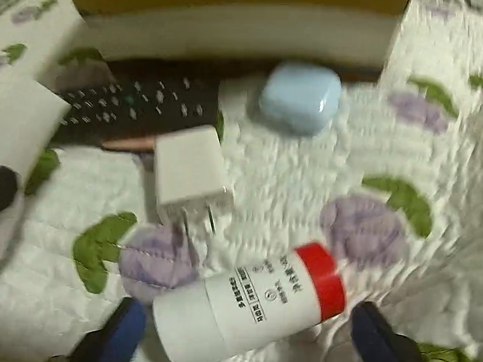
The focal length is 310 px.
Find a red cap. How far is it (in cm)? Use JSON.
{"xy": [324, 282], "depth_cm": 11.3}
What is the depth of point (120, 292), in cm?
14.0
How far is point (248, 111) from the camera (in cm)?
19.4
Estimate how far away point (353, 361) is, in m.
0.110
